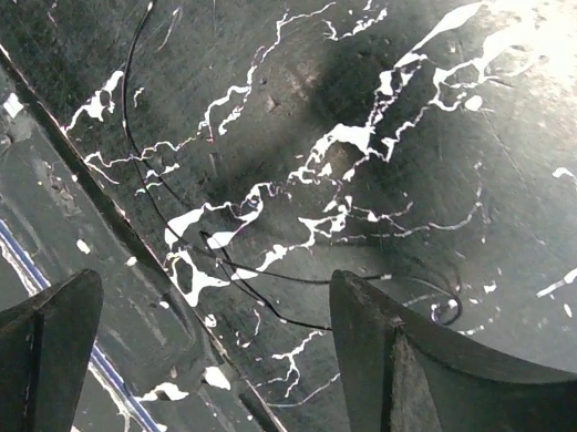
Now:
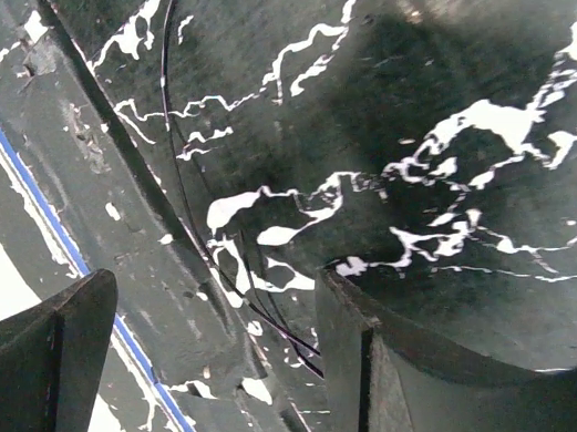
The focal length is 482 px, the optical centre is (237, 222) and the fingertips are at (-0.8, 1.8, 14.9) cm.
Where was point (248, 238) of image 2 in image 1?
[198, 246]
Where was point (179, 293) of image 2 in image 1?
[144, 306]
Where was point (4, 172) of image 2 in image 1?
out of view
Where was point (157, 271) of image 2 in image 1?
[125, 291]
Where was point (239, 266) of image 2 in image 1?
[193, 270]
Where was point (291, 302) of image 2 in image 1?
[236, 291]
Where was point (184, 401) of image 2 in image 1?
[155, 408]
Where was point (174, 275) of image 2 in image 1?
[139, 291]
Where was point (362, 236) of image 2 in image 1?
[280, 228]
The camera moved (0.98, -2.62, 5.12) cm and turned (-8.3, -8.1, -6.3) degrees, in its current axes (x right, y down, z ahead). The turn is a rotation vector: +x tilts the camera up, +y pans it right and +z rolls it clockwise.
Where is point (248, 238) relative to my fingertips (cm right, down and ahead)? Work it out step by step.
Match in image 1: (198, 246)
Lens distortion: small
Without the rotation = (198, 246) rotated by (8.3, 8.1, 6.3) degrees = (268, 175)
Parallax in y = 175 − 238 = -63 px
Pixels from centre = 175 − 222 = -47 px
Depth = (focal length × move down − pixels from centre × move ahead) / parallax = (482 × (-2.62) − (-47) × 5.12) / (-63) = (-1262.84 − (-240.64)) / (-63) = -1022.2 / (-63) = 16.2 cm
Right of the camera = (x − centre x) × depth / focal length = (248 − 237) × 16.2 / 482 = 0.4 cm
Down from the camera = (y − centre y) × depth / focal length = (238 − 222) × 16.2 / 482 = 0.5 cm
From the fingertips = (right, down, depth) − fingertips = (0.4, 0.5, 16.2) − (-0.8, 1.8, 14.9) = (1.2, -1.3, 1.3) cm
Is that point where the fingertips would close? no
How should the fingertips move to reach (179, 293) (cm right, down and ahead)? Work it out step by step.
Match in image 1: (144, 306)
Lens distortion: small
Without the rotation = (144, 306) rotated by (8.3, 8.1, 6.3) degrees = (209, 228)
Parallax in y = 228 − 293 = -65 px
Pixels from centre = 228 − 222 = 6 px
Depth = (focal length × move down − pixels from centre × move ahead) / parallax = (482 × (-2.62) − 6 × 5.12) / (-65) = (-1262.84 − 30.72) / (-65) = -1293.56 / (-65) = 19.9 cm
Right of the camera = (x − centre x) × depth / focal length = (179 − 237) × 19.9 / 482 = -2.4 cm
Down from the camera = (y − centre y) × depth / focal length = (293 − 222) × 19.9 / 482 = 2.9 cm
From the fingertips = (right, down, depth) − fingertips = (-2.4, 2.9, 19.9) − (-0.8, 1.8, 14.9) = (-1.6, 1.1, 5.0) cm
Is that point where the fingertips would close? no
